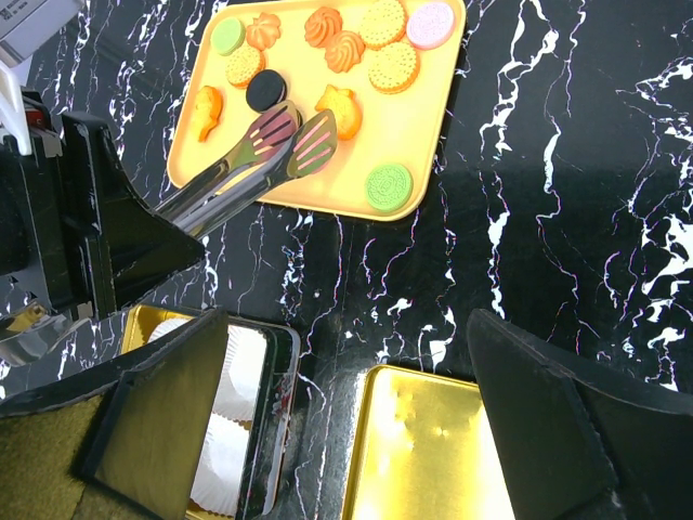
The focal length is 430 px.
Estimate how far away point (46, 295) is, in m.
0.195
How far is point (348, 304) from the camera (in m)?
0.384
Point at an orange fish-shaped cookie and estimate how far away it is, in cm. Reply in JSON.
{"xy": [338, 100], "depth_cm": 39.8}
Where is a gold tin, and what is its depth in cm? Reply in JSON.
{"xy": [425, 457], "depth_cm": 33.7}
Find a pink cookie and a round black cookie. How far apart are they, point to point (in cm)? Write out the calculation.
Pink cookie: at (431, 22), depth: about 38.3 cm
Round black cookie: at (265, 91), depth: about 44.4 cm
Gap in the image plane: about 16.7 cm
Depth gap = 44.4 - 38.3 = 6.1 cm
Straight-line distance = sqrt(gap in the image plane^2 + depth gap^2) = sqrt(16.7^2 + 6.1^2) = 17.8 cm
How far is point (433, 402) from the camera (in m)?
0.341
